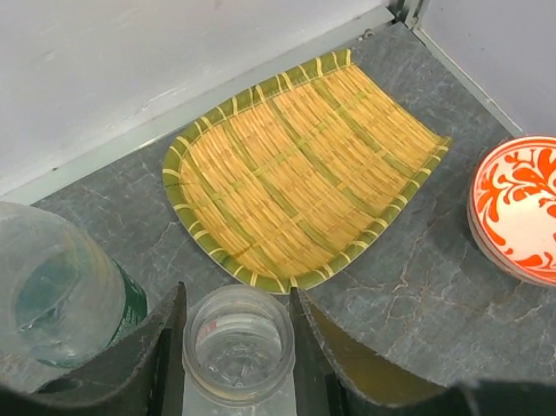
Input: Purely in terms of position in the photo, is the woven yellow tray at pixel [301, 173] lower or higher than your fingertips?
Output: Higher.
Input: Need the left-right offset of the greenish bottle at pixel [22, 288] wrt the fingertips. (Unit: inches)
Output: Left 3.2 in.
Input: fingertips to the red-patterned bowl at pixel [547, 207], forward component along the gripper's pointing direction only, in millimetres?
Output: 161 mm.
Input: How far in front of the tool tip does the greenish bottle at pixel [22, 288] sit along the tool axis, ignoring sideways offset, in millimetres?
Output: 12 mm.
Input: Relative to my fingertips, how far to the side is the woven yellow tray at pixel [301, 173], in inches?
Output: Right 1.9 in.
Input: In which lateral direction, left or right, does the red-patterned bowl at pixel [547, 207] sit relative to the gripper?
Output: Right.
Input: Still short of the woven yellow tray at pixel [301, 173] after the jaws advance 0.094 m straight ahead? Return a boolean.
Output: True
